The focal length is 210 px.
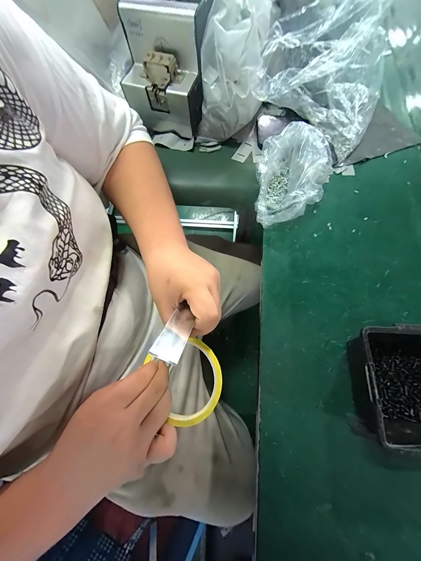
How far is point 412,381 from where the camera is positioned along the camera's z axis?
257mm

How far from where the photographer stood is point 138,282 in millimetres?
313

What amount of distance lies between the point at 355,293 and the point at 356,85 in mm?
426

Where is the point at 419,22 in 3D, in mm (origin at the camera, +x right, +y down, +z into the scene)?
(844, -1039, 827)

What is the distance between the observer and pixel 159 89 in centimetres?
34.4

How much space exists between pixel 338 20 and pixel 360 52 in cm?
6.1

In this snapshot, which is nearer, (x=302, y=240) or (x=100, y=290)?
(x=100, y=290)

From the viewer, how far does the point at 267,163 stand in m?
0.351

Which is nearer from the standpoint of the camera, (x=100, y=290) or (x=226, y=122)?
(x=100, y=290)

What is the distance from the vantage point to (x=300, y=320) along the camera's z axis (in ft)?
0.985

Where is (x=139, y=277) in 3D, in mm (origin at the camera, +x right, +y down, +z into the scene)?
(-111, -5, 320)

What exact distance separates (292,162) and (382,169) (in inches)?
7.05

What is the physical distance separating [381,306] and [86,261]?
1.321ft

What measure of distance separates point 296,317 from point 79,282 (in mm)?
285

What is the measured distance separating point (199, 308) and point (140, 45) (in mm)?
453

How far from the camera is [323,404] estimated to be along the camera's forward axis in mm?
264

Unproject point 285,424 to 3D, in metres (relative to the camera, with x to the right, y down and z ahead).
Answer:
(0.094, 0.182, 0.260)

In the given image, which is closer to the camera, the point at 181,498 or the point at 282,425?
the point at 282,425

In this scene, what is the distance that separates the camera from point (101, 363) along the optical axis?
0.825ft

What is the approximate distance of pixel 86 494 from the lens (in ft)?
0.647

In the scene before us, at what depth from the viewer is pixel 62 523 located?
0.193 meters
